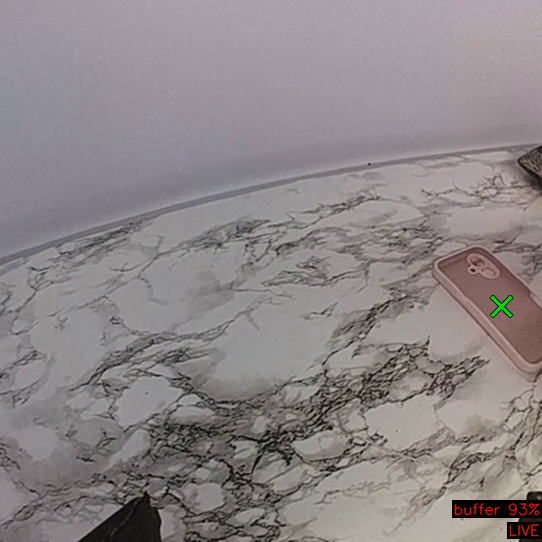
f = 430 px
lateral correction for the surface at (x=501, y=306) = right
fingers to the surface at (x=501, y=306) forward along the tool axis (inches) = 12
